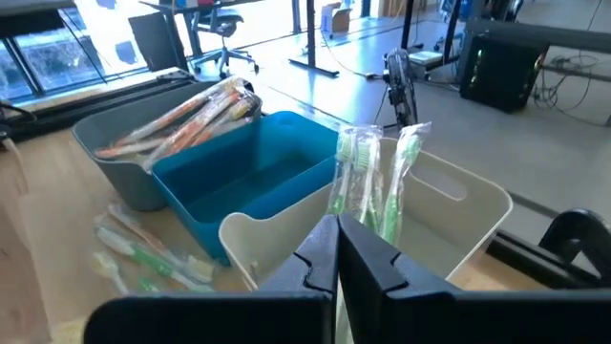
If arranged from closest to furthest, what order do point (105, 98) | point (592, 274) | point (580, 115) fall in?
point (592, 274) → point (105, 98) → point (580, 115)

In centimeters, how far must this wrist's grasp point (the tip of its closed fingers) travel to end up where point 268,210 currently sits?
16.4

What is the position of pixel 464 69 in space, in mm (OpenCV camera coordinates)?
(1253, -841, 2525)

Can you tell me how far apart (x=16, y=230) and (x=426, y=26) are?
420.4 cm

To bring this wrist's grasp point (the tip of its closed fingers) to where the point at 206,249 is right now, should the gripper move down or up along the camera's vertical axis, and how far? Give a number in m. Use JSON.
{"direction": "down", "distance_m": 0.053}

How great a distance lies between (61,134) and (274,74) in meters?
2.813

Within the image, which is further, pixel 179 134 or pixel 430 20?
pixel 430 20

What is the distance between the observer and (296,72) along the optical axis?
3193 millimetres

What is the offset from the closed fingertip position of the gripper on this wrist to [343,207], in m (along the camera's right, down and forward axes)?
(0.016, 0.012, 0.154)

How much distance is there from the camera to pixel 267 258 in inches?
10.63

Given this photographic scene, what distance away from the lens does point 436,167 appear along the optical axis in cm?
27.6

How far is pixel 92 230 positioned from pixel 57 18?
79.3 cm

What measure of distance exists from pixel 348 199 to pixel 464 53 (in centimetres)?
275.0

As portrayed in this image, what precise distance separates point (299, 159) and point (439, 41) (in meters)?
3.526

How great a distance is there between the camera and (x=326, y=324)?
0.036 m

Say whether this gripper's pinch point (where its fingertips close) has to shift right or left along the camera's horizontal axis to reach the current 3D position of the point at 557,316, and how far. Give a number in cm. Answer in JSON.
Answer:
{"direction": "right", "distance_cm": 1.8}

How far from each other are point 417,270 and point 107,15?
12.331 ft

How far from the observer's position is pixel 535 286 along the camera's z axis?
0.848 ft

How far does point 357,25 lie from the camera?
477.7cm

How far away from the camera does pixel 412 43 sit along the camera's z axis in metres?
3.545

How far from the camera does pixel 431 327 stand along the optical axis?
0.134 ft

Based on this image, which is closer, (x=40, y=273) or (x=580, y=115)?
(x=40, y=273)

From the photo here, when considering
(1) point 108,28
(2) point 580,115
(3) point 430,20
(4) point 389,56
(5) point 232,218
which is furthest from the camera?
(3) point 430,20

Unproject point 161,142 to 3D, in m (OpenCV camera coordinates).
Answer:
(-0.192, -0.037, 0.395)

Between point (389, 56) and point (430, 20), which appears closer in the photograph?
point (389, 56)

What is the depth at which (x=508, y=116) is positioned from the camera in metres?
2.320

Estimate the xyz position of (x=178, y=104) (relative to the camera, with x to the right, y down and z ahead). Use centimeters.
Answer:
(-19.3, -9.7, 44.5)
